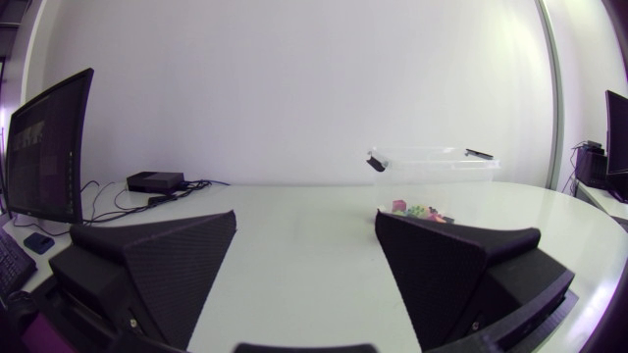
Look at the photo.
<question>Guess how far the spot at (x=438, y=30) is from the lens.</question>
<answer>670 millimetres.</answer>
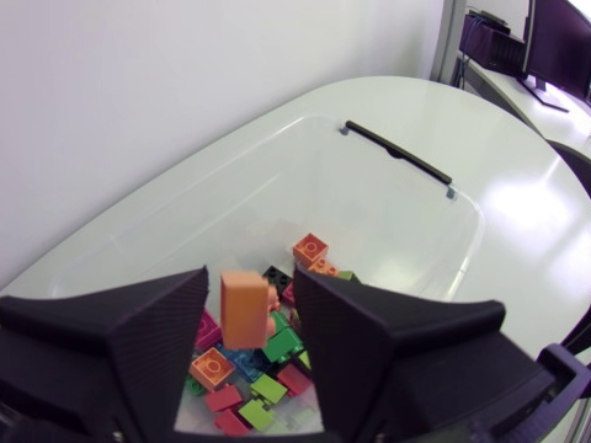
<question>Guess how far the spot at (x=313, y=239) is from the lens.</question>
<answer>349 millimetres.</answer>
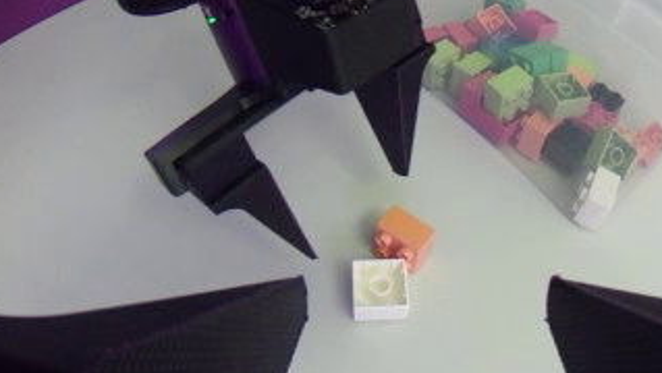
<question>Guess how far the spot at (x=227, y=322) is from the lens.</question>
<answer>77 millimetres.</answer>
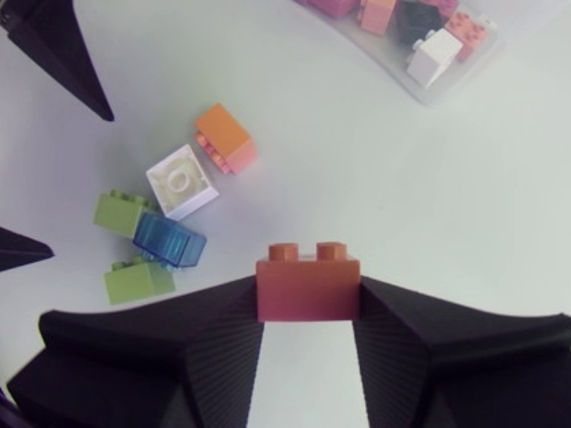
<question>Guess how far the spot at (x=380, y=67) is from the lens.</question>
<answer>199 millimetres.</answer>
